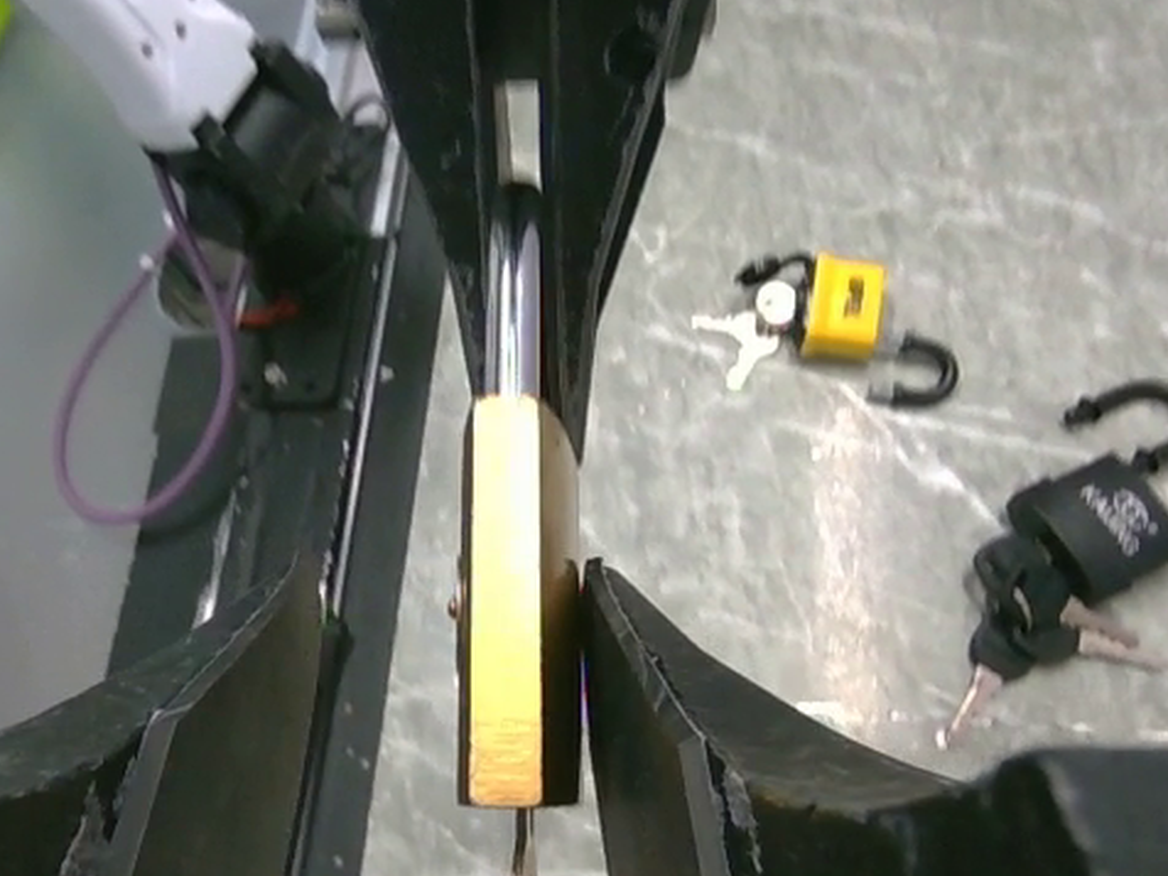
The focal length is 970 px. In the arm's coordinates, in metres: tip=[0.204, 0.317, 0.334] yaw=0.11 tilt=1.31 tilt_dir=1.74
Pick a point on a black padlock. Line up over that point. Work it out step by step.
Black padlock: at (1095, 531)
Spot straight below the gripper: (626, 798)
Error right in the picture ≈ 0.206 m
Error up in the picture ≈ 0.100 m
Picture right, in the arm's axes = (cos(yaw), sin(yaw)) = (cos(0.11), sin(0.11)) = (0.994, 0.110)
Picture up, in the arm's axes = (-sin(yaw), cos(yaw)) = (-0.110, 0.994)
Move = error right · picture right + error up · picture up = 0.206 · (0.994, 0.110) + 0.100 · (-0.110, 0.994) = (0.194, 0.122) m
Goal = tip + move = (0.204, 0.317) + (0.194, 0.122) = (0.398, 0.439) m
Length of the move = √(0.194² + 0.122²) = 0.229 m
Lined up before the move (within 0.02 m)? 0.229 ≥ 0.02, so no
